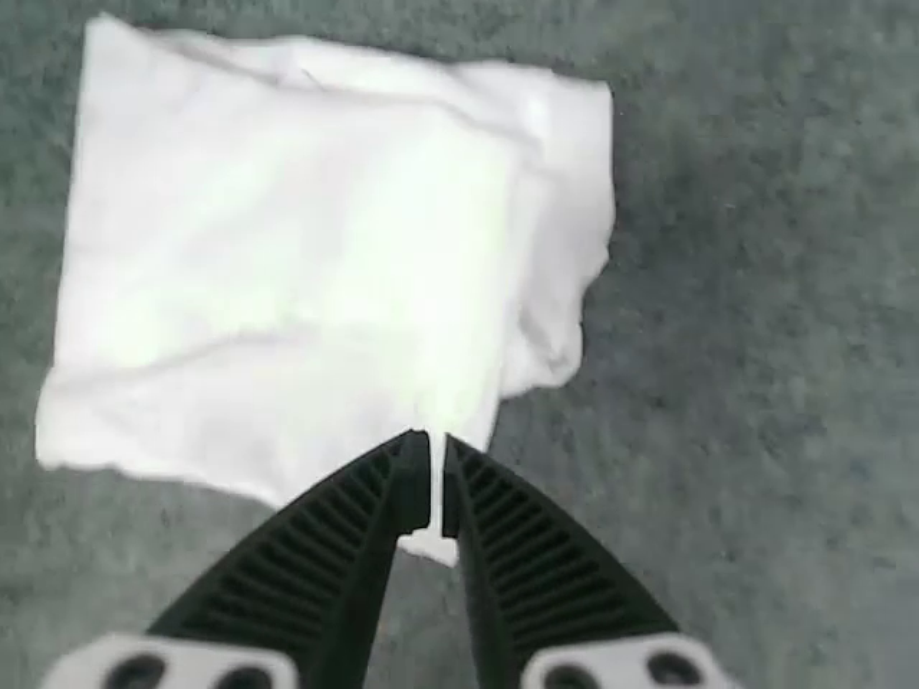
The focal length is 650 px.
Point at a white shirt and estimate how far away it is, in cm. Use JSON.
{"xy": [300, 257], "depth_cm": 22.0}
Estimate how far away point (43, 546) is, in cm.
23.6
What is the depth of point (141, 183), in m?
0.22
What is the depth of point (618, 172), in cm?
23.4
